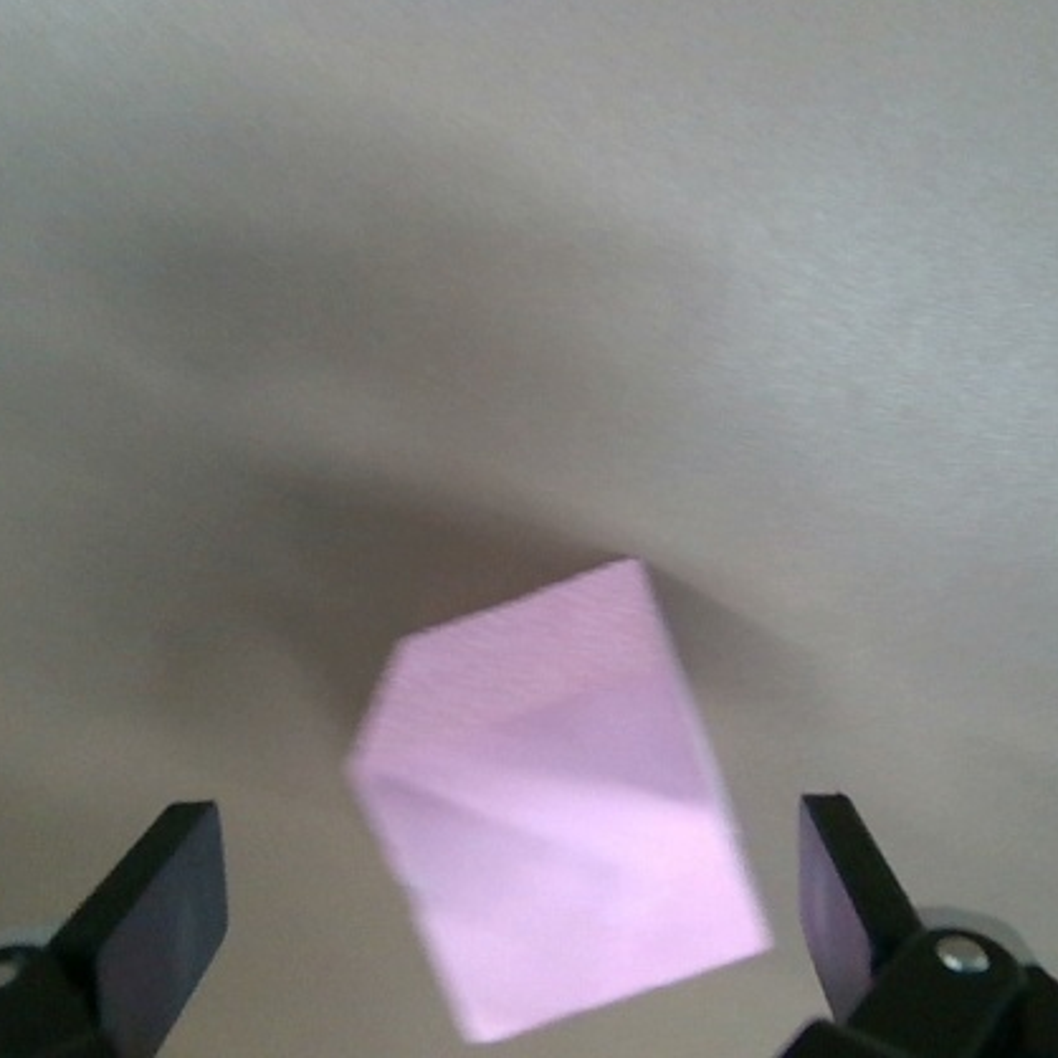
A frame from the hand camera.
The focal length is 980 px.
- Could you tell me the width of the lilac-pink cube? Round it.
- 6 cm.
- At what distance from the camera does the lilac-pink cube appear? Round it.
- 17 cm.
